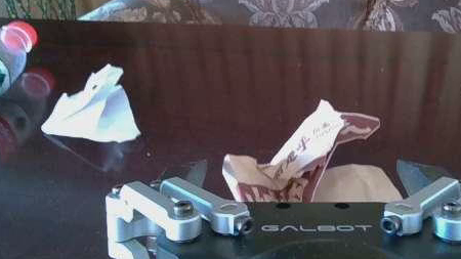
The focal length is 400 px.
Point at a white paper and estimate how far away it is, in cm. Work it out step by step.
Position in the image: (97, 114)
Edge pixels: (44, 123), (127, 100)
Size in the image = sqrt((127 - 44)^2 + (123 - 100)^2) = 86 px
True size: about 6.9 cm
Depth = focal length * true size / size in the image = 400 * 6.9 / 86 = 32.1 cm
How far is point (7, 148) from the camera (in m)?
0.315
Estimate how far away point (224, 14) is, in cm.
145.8
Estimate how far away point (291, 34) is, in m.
0.470
